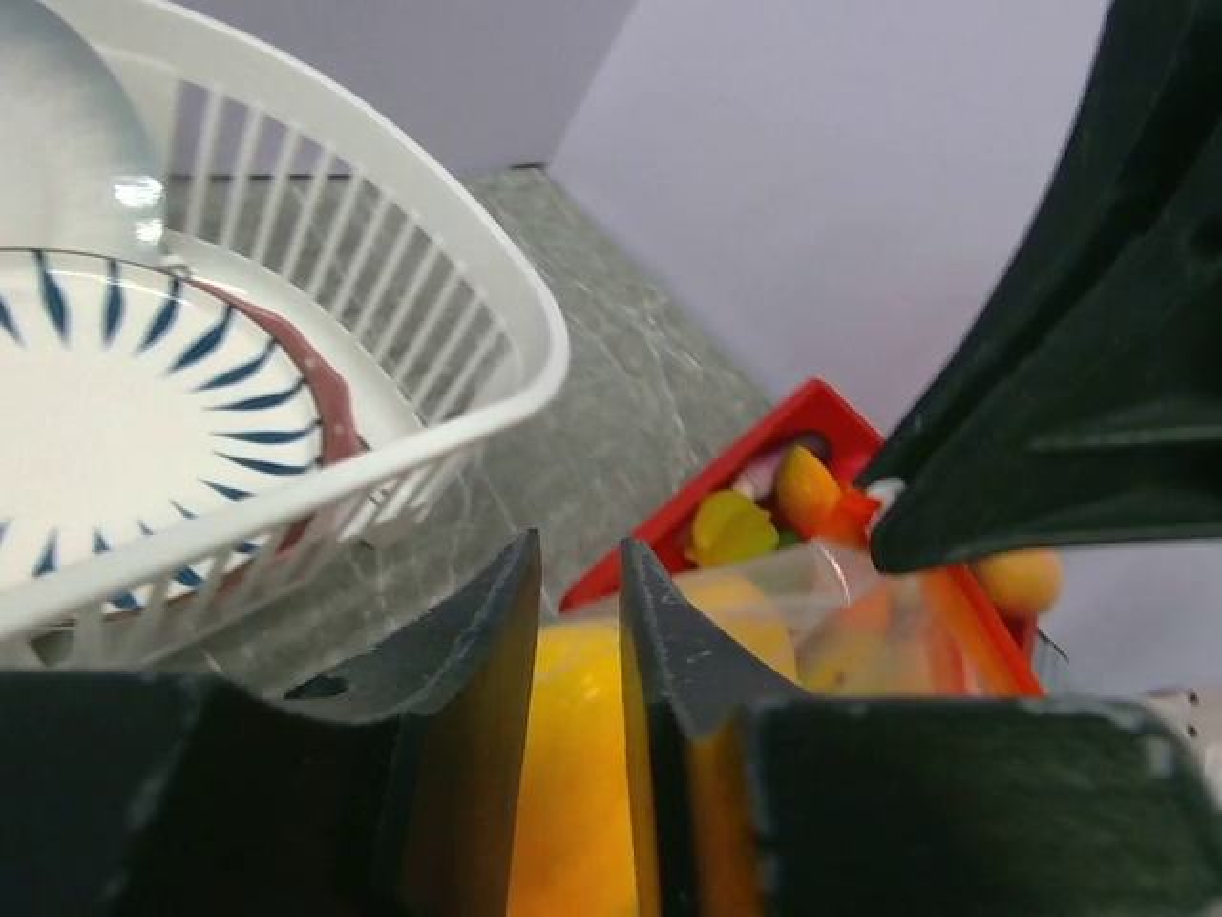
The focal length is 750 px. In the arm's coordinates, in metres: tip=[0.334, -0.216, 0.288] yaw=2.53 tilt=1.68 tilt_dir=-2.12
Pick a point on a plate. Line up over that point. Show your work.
Plate: at (115, 402)
Spot straight below the gripper: (331, 863)
Error right in the picture ~ -0.153 m
Error up in the picture ~ 0.169 m
Picture right, in the arm's axes = (cos(yaw), sin(yaw)) = (cos(2.53), sin(2.53)) = (-0.819, 0.574)
Picture up, in the arm's axes = (-sin(yaw), cos(yaw)) = (-0.574, -0.819)
Move = error right * picture right + error up * picture up = -0.153 * (-0.819, 0.574) + 0.169 * (-0.574, -0.819) = (0.028, -0.226) m
New position = tip + move = (0.334, -0.216) + (0.028, -0.226) = (0.362, -0.442) m
Distance to move = sqrt(0.028**2 + (-0.226)**2) = 0.228 m
Lined up before the move (within 0.02 m)? 0.228 >= 0.02, so no
